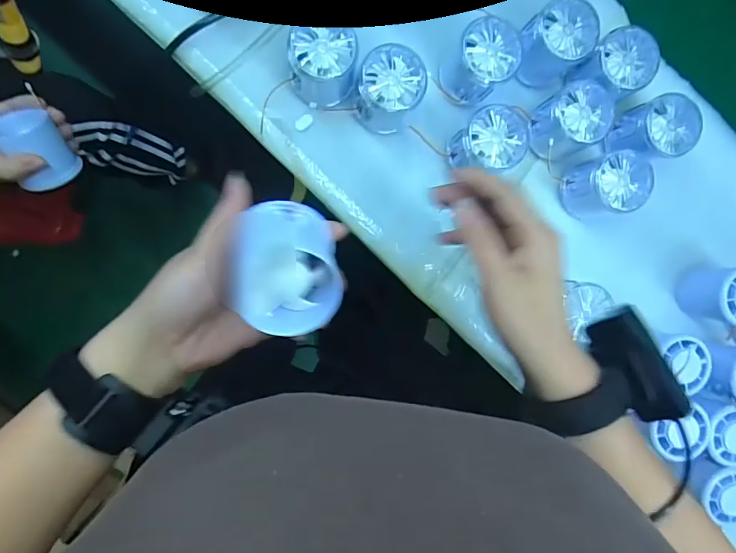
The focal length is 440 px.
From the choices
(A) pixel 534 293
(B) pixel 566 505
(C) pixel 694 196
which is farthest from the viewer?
(C) pixel 694 196

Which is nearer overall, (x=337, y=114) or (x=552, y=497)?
(x=552, y=497)

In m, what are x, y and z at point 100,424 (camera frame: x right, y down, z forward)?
(-0.136, 0.075, 0.225)

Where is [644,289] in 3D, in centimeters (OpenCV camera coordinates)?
(29.0, 1.4, 46.6)

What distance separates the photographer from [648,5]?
21.29 inches

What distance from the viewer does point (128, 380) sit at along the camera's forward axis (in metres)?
0.23

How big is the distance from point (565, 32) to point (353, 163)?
21.2 cm

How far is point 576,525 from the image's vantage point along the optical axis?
148 mm

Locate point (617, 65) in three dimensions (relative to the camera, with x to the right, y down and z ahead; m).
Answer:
(0.218, -0.184, 0.388)

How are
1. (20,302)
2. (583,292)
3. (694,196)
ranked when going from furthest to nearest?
1. (20,302)
2. (694,196)
3. (583,292)

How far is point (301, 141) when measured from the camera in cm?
41.1

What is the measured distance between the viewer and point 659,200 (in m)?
0.45

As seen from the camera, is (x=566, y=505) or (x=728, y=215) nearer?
(x=566, y=505)

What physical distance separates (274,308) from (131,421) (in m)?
0.10

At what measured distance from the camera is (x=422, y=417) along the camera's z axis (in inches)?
6.97

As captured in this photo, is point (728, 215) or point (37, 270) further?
point (37, 270)

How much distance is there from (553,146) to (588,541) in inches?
13.59

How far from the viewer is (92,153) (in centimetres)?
70.7

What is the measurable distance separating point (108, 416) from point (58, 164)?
308 mm

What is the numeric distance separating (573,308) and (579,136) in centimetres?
15.1

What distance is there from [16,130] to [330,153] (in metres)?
0.29

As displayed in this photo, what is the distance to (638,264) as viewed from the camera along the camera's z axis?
18.35 inches

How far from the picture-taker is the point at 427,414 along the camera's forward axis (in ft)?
0.59
